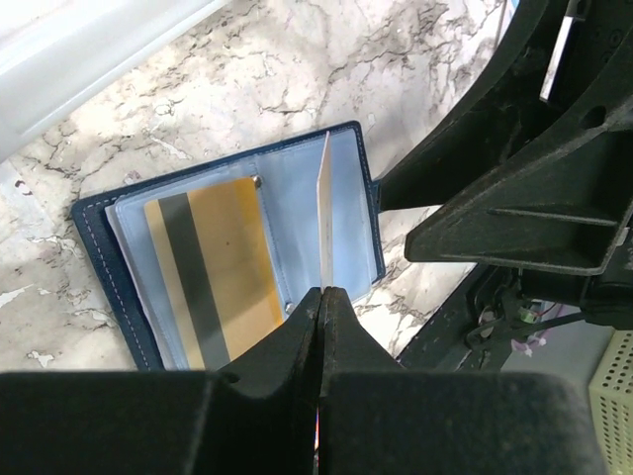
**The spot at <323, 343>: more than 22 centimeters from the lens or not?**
No.

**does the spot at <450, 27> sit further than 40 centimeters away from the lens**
No.

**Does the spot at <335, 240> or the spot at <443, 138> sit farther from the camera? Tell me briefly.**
The farther one is the spot at <335, 240>.

